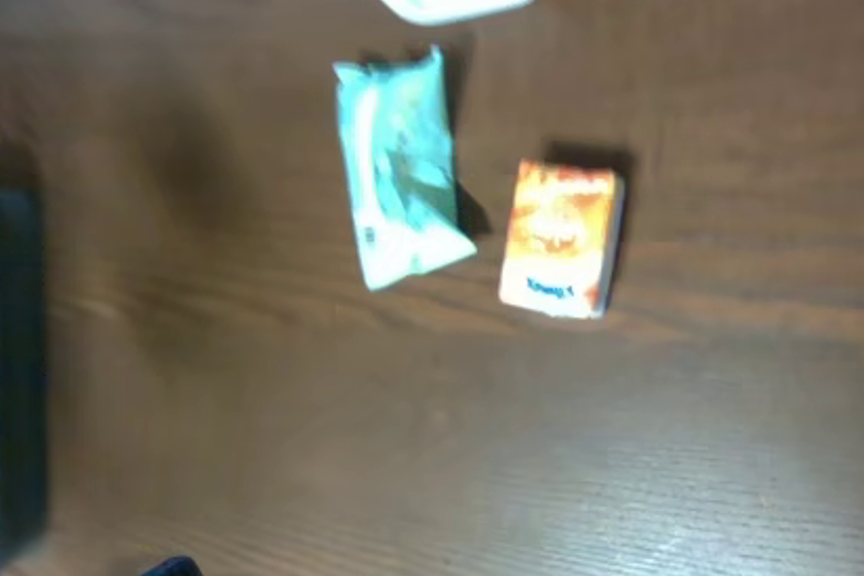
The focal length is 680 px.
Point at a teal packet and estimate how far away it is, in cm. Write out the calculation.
Position in the image: (410, 238)
Opposite edges: (385, 66), (421, 273)
Apparent size = √((421 − 385)² + (273 − 66)²) = 210 px
Actual size ≈ 11.6 cm
Distance from the camera = focal length × actual size ÷ apparent size = 680 × 11.6 ÷ 210 = 37.6 cm
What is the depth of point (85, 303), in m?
0.547
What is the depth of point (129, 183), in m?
0.516
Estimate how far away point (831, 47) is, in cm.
31.5
